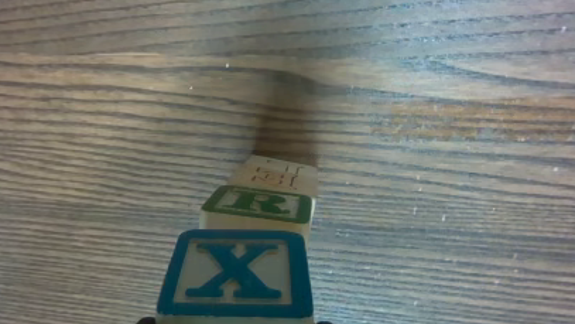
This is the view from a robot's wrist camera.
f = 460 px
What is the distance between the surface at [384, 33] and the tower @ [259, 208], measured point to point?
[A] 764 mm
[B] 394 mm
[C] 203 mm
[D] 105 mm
[D]

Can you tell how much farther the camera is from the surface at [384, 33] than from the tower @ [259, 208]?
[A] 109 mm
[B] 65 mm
[B]

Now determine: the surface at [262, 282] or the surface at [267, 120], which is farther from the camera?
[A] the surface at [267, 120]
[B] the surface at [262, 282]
[A]

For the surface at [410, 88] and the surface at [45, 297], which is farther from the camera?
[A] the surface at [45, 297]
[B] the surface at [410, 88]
[A]

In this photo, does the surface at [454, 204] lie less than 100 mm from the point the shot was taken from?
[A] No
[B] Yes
[A]

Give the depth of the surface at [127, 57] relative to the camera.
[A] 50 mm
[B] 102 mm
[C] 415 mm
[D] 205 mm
[D]

